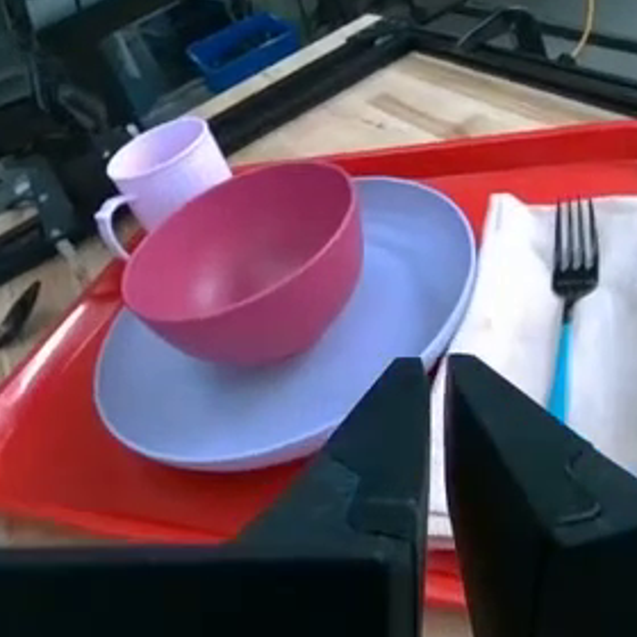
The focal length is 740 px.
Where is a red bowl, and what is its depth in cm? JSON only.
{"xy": [242, 271], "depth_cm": 49.5}
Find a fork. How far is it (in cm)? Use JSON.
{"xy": [576, 224], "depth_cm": 44.1}
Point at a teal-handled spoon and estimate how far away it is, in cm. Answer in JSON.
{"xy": [14, 321], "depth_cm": 61.7}
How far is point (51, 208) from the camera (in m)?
0.712
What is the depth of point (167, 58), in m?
3.497
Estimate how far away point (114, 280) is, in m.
0.595
